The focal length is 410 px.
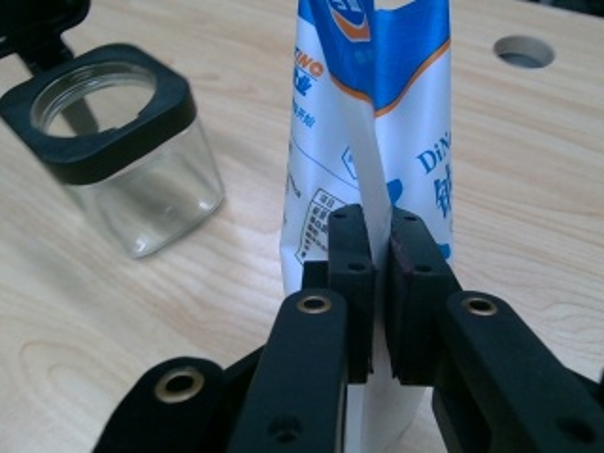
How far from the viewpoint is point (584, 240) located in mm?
220

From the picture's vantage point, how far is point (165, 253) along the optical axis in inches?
9.59

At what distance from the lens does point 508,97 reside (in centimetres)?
29.7

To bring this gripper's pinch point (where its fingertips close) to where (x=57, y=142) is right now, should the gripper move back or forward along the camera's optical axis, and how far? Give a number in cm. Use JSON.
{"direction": "forward", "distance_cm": 7.0}

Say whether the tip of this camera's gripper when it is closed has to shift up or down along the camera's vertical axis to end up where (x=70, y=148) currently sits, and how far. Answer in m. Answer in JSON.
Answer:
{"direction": "up", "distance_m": 0.039}

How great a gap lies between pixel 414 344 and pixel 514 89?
11.62 inches

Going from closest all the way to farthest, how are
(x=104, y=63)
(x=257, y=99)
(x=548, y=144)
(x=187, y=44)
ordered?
(x=104, y=63)
(x=548, y=144)
(x=257, y=99)
(x=187, y=44)

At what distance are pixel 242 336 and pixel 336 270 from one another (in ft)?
0.470

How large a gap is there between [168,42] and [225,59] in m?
0.063

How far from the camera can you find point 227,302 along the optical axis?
22.1 centimetres

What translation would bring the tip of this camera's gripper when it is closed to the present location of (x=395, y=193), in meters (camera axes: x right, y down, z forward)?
(0.009, -0.016, 0.007)

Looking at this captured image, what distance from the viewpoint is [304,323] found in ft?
0.219

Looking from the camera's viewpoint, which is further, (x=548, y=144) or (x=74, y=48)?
(x=74, y=48)

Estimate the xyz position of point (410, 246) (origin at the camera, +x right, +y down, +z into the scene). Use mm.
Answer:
(23, 4, 86)

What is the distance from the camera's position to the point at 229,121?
30.6 centimetres

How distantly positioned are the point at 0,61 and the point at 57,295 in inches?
10.48

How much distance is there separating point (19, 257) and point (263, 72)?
21.4cm

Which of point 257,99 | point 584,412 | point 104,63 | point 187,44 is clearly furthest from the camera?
point 187,44

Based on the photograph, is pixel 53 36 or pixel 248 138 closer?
pixel 53 36

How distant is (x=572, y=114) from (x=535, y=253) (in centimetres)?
13.2

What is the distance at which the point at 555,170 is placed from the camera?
251 millimetres

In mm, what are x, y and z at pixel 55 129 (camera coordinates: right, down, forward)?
(-116, -46, 204)

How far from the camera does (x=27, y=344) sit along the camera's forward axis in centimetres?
21.9

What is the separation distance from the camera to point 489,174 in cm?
25.5

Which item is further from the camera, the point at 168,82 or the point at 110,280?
the point at 110,280

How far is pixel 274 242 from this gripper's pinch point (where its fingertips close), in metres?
0.133

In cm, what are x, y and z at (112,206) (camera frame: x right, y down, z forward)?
(-9.2, -1.0, 20.9)
